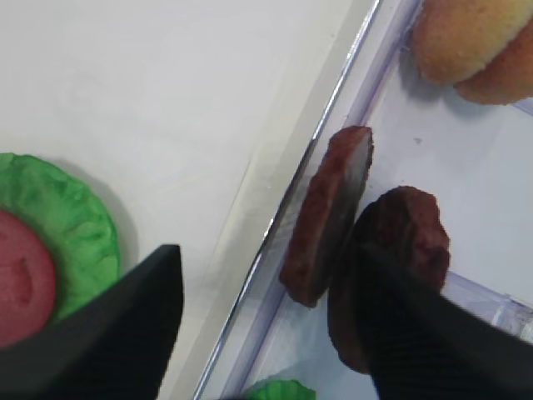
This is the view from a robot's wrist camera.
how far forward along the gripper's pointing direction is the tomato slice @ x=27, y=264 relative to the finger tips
69 mm

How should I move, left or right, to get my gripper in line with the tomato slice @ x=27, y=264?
Left

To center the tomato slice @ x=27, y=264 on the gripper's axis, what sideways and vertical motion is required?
Left: 118 mm, down: 41 mm

